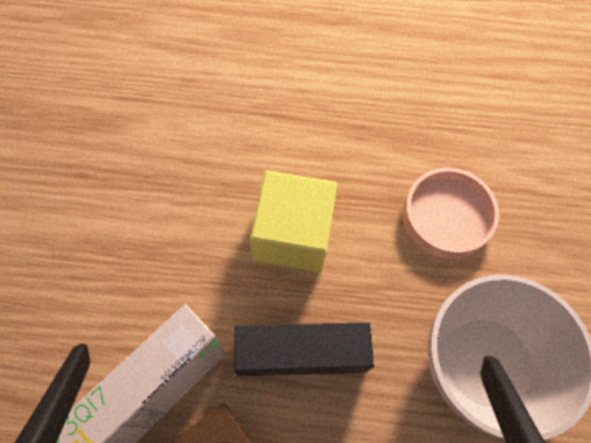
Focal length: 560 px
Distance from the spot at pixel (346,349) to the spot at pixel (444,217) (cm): 12
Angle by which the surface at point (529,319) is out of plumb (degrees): 32
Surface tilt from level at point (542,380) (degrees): 51
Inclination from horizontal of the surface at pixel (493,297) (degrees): 65
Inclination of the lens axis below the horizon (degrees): 69
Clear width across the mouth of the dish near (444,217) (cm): 5
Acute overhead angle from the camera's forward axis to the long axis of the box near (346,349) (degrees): 83
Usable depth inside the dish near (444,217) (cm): 1
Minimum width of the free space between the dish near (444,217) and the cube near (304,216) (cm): 5
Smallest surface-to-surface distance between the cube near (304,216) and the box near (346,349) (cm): 4
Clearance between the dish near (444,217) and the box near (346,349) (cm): 7
